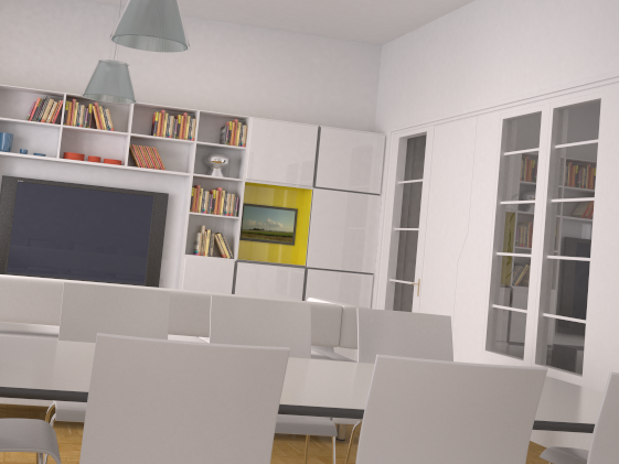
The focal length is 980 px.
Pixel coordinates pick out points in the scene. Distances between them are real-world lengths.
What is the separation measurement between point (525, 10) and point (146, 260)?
4470mm

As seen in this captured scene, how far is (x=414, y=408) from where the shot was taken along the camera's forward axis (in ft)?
8.35

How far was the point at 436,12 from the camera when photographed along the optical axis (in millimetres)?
9111

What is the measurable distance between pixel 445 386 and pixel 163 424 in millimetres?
713

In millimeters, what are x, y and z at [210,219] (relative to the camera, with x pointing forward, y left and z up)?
(10119, 1031, 127)

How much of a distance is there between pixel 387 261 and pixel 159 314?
582cm

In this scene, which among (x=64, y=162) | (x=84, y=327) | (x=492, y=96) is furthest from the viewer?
(x=64, y=162)

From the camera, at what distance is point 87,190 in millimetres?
9670

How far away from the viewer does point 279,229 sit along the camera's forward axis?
1032cm

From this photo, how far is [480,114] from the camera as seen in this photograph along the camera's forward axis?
27.1ft

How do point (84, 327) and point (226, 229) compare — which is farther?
point (226, 229)

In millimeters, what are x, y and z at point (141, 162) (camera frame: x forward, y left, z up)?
(9675, 1676, 693)

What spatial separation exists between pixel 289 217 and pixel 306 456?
5997mm

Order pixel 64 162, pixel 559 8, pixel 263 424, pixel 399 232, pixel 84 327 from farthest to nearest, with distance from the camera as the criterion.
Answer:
pixel 399 232 > pixel 64 162 > pixel 559 8 > pixel 84 327 > pixel 263 424

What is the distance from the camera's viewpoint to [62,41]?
974cm

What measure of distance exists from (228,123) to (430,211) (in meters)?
2.30

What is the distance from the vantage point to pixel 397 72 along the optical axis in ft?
33.5

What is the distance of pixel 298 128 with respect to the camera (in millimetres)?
10067

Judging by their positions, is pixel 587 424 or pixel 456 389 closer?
pixel 456 389

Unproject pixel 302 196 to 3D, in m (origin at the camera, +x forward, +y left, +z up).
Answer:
(10.40, 0.07, 0.38)

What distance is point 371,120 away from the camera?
1071 centimetres

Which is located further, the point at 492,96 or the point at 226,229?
the point at 226,229

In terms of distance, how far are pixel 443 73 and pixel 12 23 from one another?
431cm
